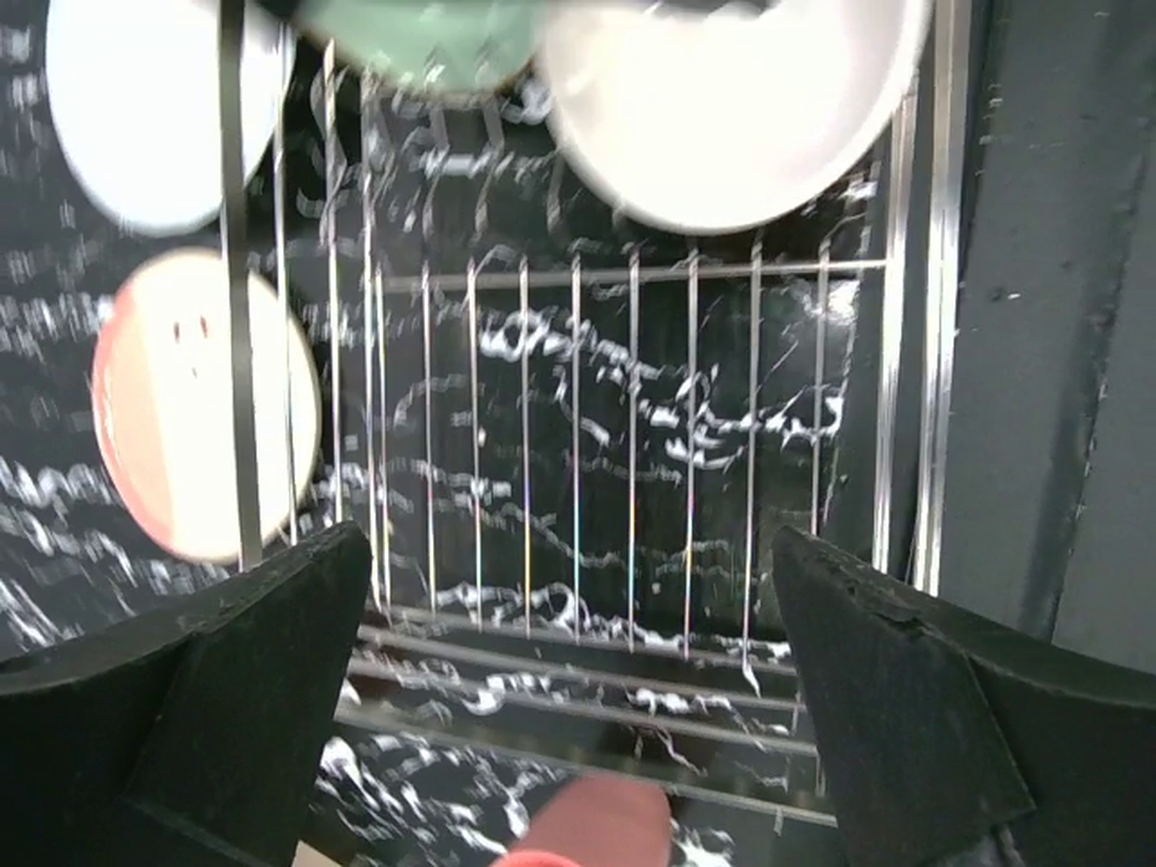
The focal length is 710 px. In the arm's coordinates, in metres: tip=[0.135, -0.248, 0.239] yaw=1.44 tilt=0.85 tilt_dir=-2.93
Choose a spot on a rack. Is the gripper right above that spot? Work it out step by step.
Rack: at (403, 636)
Where the gripper would land: (733, 446)
Error right in the image ≈ -0.207 m
Error up in the image ≈ -0.131 m
Image right, in the arm's axes = (cos(yaw), sin(yaw)) = (cos(1.44), sin(1.44)) = (0.130, 0.991)
Image up, in the arm's axes = (-sin(yaw), cos(yaw)) = (-0.991, 0.130)
Move = error right × image right + error up × image up = -0.207 × (0.130, 0.991) + (-0.131) × (-0.991, 0.130) = (0.103, -0.222) m
Target = tip + move = (0.135, -0.248) + (0.103, -0.222) = (0.238, -0.470) m
Length of the move = √(0.103² + (-0.222)²) = 0.245 m
Lined up (within 0.02 m)? 0.245 ≥ 0.02, so no
